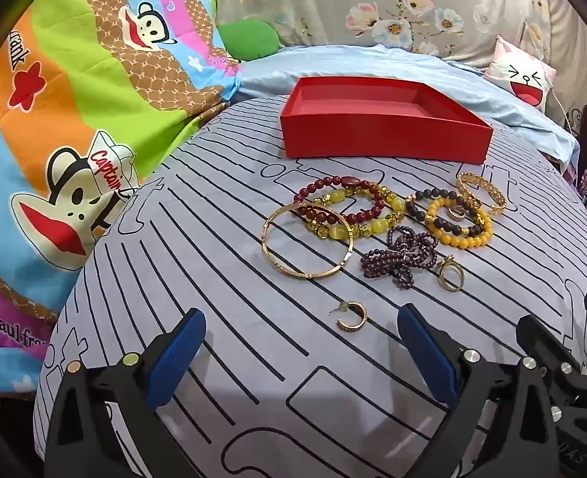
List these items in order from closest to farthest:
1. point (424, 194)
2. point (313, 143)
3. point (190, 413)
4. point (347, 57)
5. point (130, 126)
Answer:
point (190, 413)
point (424, 194)
point (313, 143)
point (130, 126)
point (347, 57)

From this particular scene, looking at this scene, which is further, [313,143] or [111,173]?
[111,173]

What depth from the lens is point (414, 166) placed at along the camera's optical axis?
0.710ft

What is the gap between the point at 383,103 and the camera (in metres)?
0.36

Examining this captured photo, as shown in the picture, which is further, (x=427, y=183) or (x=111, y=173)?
(x=111, y=173)

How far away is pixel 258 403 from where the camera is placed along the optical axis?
0.10 m

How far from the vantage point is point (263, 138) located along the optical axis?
0.965ft

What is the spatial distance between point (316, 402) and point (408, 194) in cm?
17.6

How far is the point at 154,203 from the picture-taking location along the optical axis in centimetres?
22.2

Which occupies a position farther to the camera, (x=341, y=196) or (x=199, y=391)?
(x=341, y=196)

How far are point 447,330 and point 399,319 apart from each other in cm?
3.6

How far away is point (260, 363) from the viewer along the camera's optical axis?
0.11m

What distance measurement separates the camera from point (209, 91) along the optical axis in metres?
0.41

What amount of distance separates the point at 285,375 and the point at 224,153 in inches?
10.09

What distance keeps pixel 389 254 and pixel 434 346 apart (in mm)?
71

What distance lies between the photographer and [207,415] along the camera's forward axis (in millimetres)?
94

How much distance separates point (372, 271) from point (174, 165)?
10.71 inches

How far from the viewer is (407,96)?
35.6 cm

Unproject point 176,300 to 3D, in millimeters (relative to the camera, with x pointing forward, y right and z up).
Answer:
(144, -80, -42)

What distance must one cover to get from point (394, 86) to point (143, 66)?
49.5 centimetres

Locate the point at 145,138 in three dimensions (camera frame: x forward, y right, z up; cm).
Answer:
(30.0, -23.7, 15.9)

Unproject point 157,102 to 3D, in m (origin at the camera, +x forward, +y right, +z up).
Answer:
(0.357, -0.271, 0.268)

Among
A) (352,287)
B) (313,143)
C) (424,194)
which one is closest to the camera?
(352,287)
